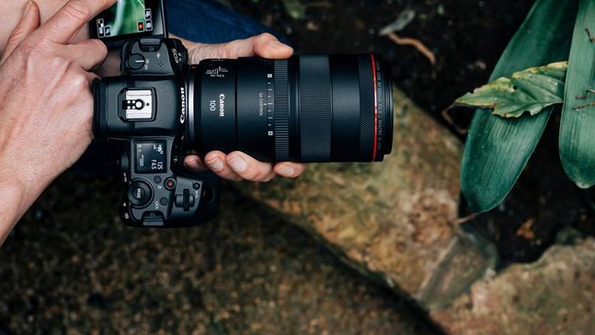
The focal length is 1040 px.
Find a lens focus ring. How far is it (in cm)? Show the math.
Pixel: (314, 108)
Edge pixels: (314, 55), (315, 161)
Span in pixels = sqrt((315 - 314)**2 + (161 - 55)**2) = 106 px
Real span ~ 8.0 cm
Depth = focal length * real span / span in pixels = 1040 * 8.0 / 106 = 78.5 cm
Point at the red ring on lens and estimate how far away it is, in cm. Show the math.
Pixel: (375, 100)
Edge pixels: (373, 53), (374, 160)
Span in pixels = sqrt((374 - 373)**2 + (160 - 53)**2) = 107 px
Real span ~ 8.0 cm
Depth = focal length * real span / span in pixels = 1040 * 8.0 / 107 = 77.8 cm
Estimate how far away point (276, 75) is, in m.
0.79
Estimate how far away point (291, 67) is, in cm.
79.4
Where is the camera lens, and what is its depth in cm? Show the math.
Pixel: (293, 107)
Edge pixels: (188, 105), (391, 110)
Span in pixels = sqrt((391 - 188)**2 + (110 - 105)**2) = 203 px
Real span ~ 15.2 cm
Depth = focal length * real span / span in pixels = 1040 * 15.2 / 203 = 77.9 cm
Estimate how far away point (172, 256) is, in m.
1.08
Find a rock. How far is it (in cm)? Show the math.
Pixel: (392, 213)
Edge pixels: (243, 183), (495, 257)
Span in pixels = sqrt((495 - 243)**2 + (257 - 183)**2) = 263 px
Real span ~ 25.6 cm
Depth = focal length * real span / span in pixels = 1040 * 25.6 / 263 = 101.2 cm
